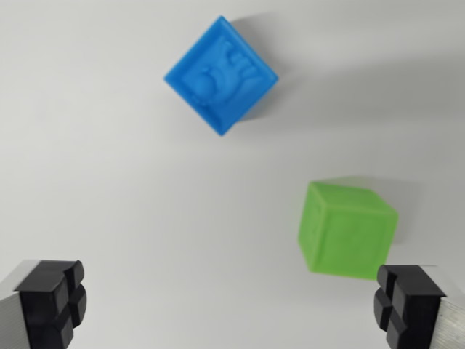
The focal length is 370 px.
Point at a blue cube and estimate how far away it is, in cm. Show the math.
Location: (221, 78)
Edges: (193, 47), (252, 106)
Size in pixels = √((252 - 193)² + (106 - 47)²) = 83 px
True size ≈ 5.3 cm
Distance from the camera = focal length · true size / size in pixels = 370 · 5.3 / 83 = 23.6 cm
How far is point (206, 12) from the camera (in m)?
0.27
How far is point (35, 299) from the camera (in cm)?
8.9
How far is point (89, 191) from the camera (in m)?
0.31
